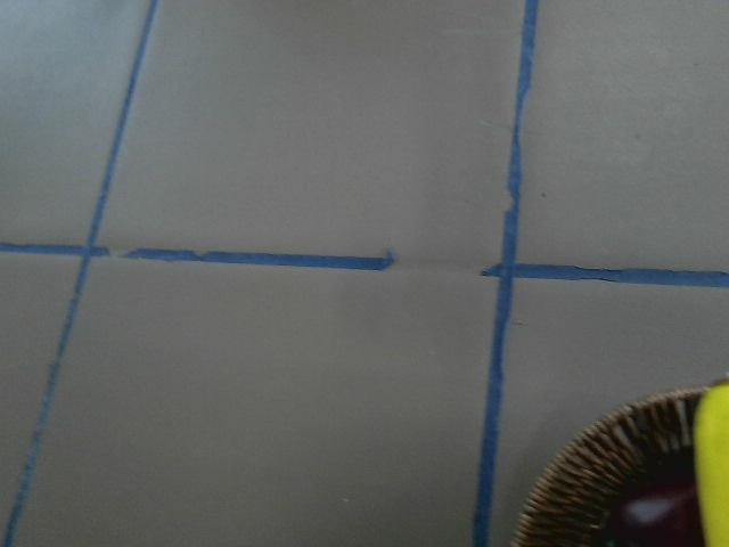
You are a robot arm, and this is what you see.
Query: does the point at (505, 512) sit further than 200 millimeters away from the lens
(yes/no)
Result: Yes.
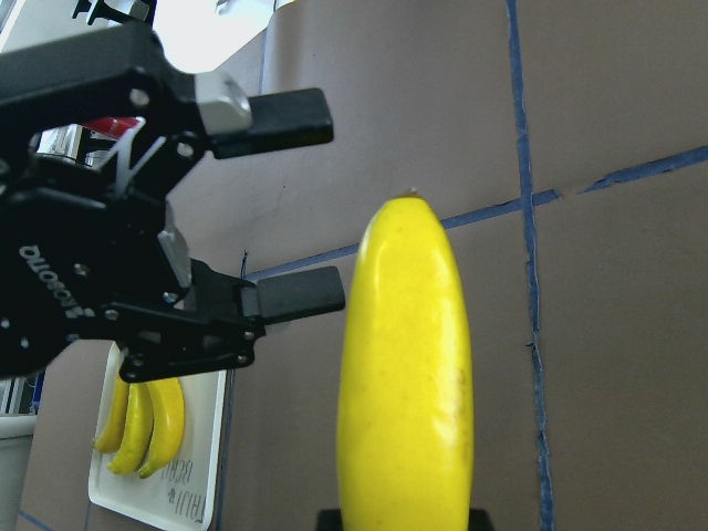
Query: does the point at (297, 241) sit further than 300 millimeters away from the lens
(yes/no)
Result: Yes.
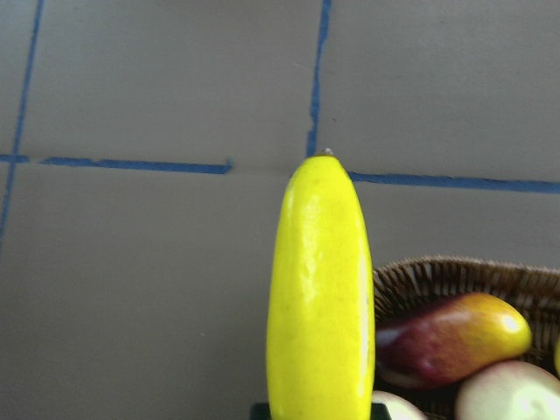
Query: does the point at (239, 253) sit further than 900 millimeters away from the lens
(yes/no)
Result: No.
